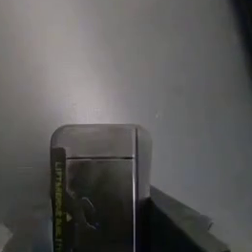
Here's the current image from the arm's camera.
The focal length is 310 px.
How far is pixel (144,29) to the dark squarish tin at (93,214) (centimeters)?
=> 13.0 centimeters
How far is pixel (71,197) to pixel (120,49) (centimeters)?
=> 11.6 centimeters
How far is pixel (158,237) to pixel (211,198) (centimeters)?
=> 10.4 centimeters
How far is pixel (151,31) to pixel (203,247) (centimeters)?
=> 14.5 centimeters
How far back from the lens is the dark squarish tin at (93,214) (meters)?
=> 0.086 meters
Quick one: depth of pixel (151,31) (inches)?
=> 7.4 inches
